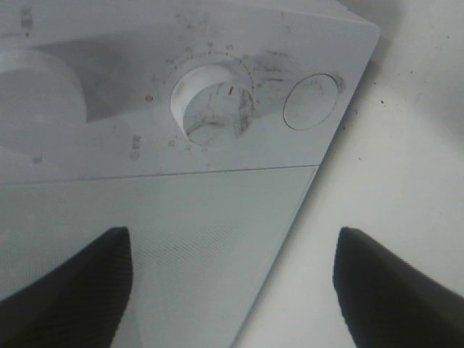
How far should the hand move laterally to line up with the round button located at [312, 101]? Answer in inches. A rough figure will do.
I'd say 2 inches right.

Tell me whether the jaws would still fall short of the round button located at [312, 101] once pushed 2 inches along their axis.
yes

